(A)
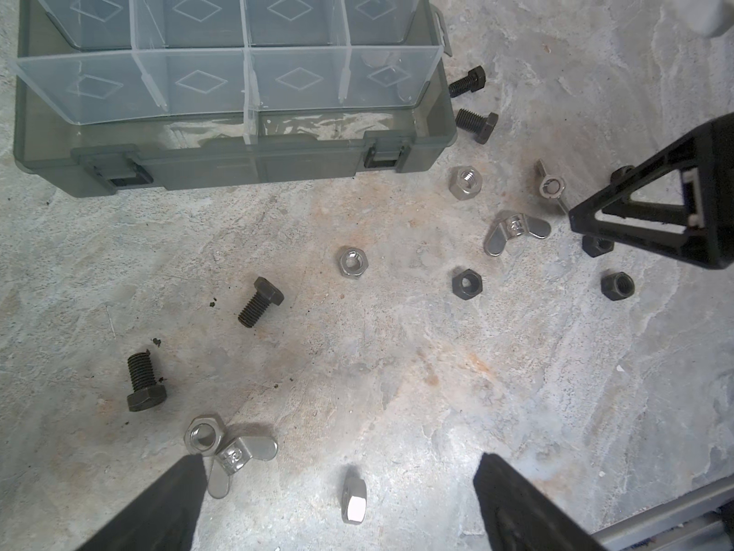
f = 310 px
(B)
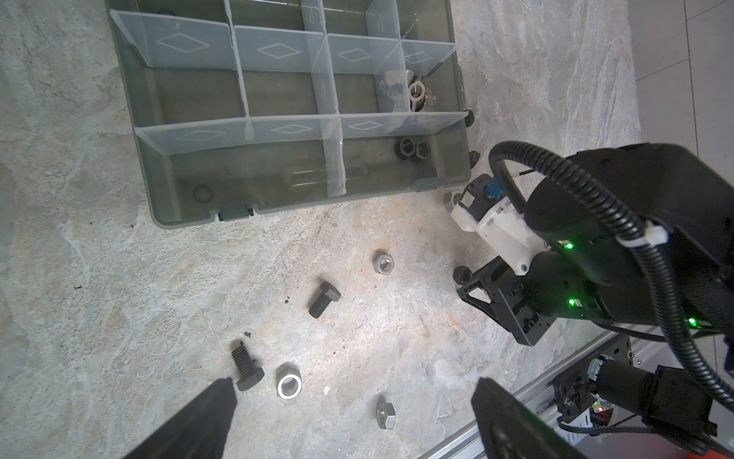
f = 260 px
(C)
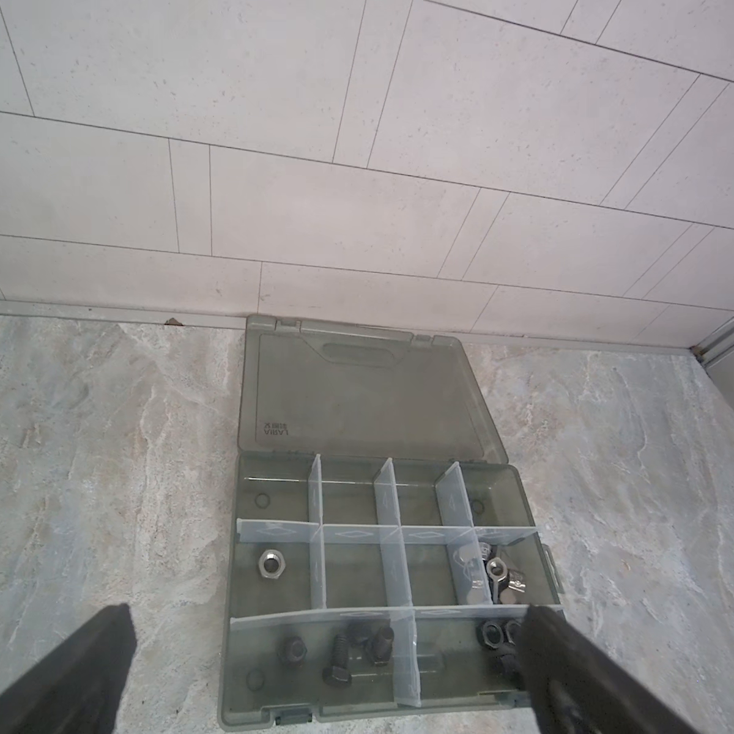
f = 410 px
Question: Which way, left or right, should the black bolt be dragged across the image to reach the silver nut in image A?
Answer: right

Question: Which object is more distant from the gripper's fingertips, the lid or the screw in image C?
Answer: the lid

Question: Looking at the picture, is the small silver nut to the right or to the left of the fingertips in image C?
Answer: left

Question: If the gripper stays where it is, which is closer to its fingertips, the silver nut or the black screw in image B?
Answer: the black screw

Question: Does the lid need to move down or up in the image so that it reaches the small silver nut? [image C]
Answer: down

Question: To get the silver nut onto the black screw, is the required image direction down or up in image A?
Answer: down

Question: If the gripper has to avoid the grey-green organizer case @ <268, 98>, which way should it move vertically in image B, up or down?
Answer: down

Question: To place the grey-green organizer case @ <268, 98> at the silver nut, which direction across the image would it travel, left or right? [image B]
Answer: right

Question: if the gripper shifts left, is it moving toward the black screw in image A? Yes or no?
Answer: yes

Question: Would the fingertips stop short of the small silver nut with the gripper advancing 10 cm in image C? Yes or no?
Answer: yes

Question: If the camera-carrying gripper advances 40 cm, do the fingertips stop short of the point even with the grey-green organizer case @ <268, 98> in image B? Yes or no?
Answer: no

